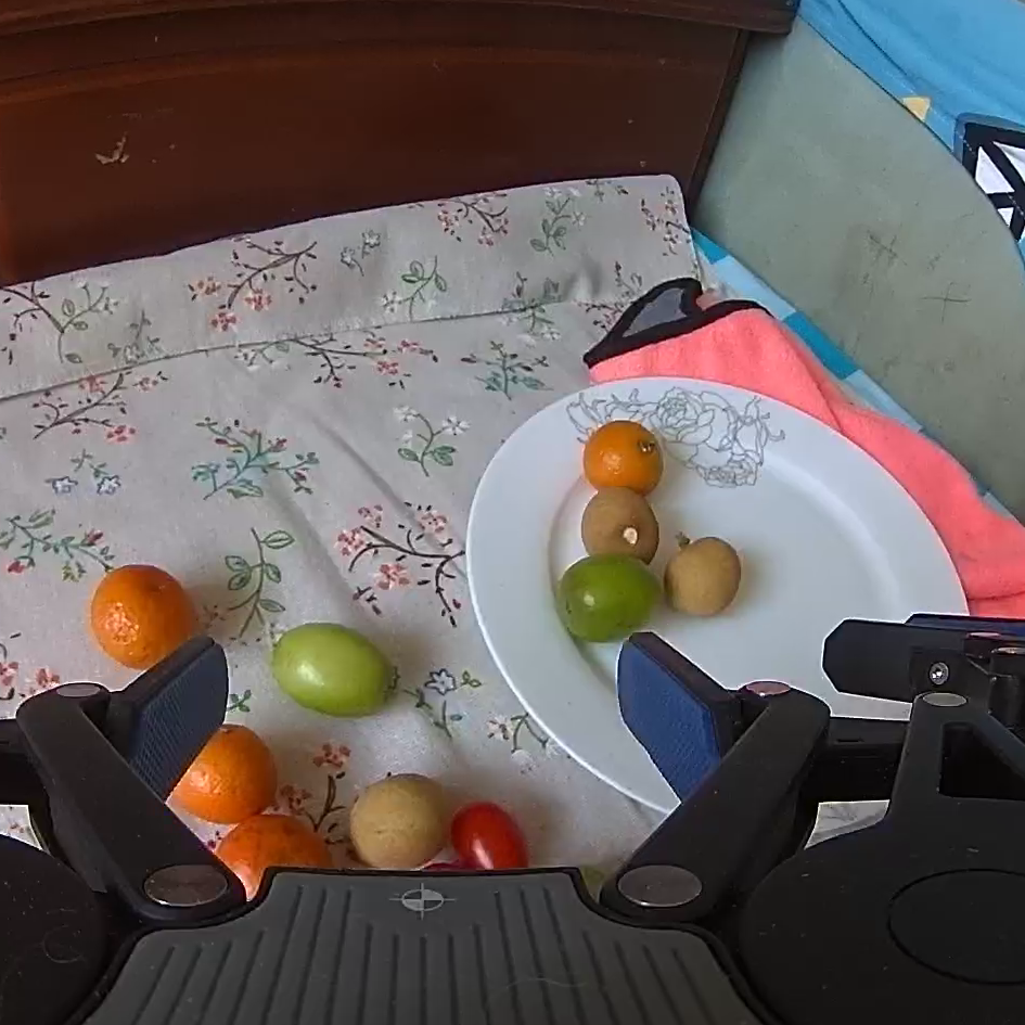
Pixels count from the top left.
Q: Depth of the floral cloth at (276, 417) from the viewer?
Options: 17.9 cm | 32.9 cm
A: 32.9 cm
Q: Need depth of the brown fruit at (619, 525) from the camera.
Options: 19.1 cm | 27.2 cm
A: 27.2 cm
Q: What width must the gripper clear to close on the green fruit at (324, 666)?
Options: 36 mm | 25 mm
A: 36 mm
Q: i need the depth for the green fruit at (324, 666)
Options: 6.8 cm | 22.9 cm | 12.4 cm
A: 22.9 cm
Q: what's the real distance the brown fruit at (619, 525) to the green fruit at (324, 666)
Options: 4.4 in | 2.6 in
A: 4.4 in
